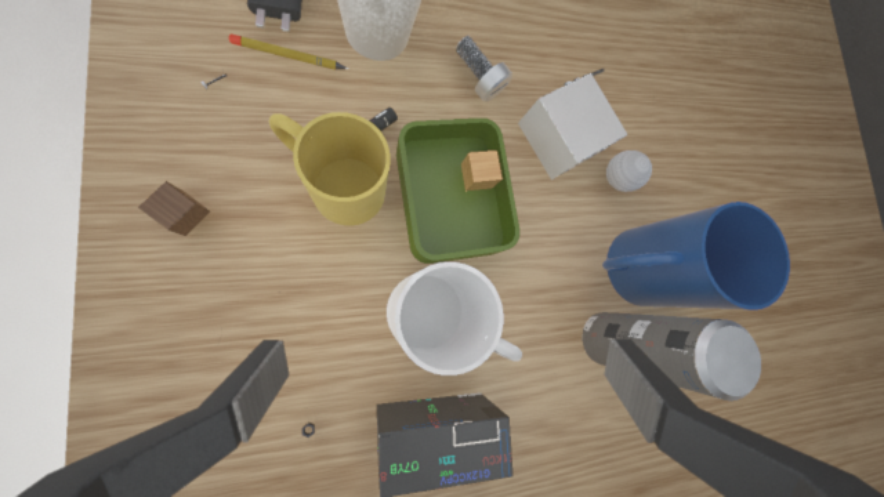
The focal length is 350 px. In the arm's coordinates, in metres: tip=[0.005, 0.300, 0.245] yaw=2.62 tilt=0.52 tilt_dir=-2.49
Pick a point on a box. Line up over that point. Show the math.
Box: pixel (441, 443)
Going straight down, the gripper lands at: (394, 318)
Gap right in the image ≈ 0.030 m
Gap up in the image ≈ -0.084 m
Image right, in the arm's axes = (cos(yaw), sin(yaw)) = (cos(2.62), sin(2.62)) = (-0.867, 0.498)
Image up, in the arm's axes = (-sin(yaw), cos(yaw)) = (-0.498, -0.867)
Move = gap right · image right + gap up · image up = 0.030 · (-0.867, 0.498) + (-0.084) · (-0.498, -0.867) = (0.016, 0.088) m
Goal = tip + move = (0.005, 0.300) + (0.016, 0.088) = (0.021, 0.388) m
Distance to move = √(0.016² + 0.088²) = 0.089 m
Lined up already (within 0.02 m)? 0.089 ≥ 0.02, so no
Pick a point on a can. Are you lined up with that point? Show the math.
Can: pixel (683, 349)
Going straight down, the gripper lands at: (394, 318)
Gap right in the image ≈ 0.189 m
Gap up in the image ≈ -0.018 m
Image right, in the arm's axes = (cos(yaw), sin(yaw)) = (cos(2.62), sin(2.62)) = (-0.867, 0.498)
Image up, in the arm's axes = (-sin(yaw), cos(yaw)) = (-0.498, -0.867)
Move = gap right · image right + gap up · image up = 0.189 · (-0.867, 0.498) + (-0.018) · (-0.498, -0.867) = (-0.155, 0.110) m
Goal = tip + move = (0.005, 0.300) + (-0.155, 0.110) = (-0.150, 0.410) m
Distance to move = √((-0.155)² + 0.110²) = 0.190 m
Lined up (within 0.02 m)? 0.190 ≥ 0.02, so no
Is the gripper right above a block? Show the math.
Block: pixel (481, 170)
Going straight down, the gripper lands at: (394, 318)
Gap right in the image ≈ 0.077 m
Gap up in the image ≈ 0.135 m
Image right, in the arm's axes = (cos(yaw), sin(yaw)) = (cos(2.62), sin(2.62)) = (-0.867, 0.498)
Image up, in the arm's axes = (-sin(yaw), cos(yaw)) = (-0.498, -0.867)
Move = gap right · image right + gap up · image up = 0.077 · (-0.867, 0.498) + 0.135 · (-0.498, -0.867) = (-0.134, -0.079) m
Goal = tip + move = (0.005, 0.300) + (-0.134, -0.079) = (-0.129, 0.221) m
Distance to move = √((-0.134)² + (-0.079)²) = 0.156 m
Lined up (within 0.02 m)? 0.156 ≥ 0.02, so no
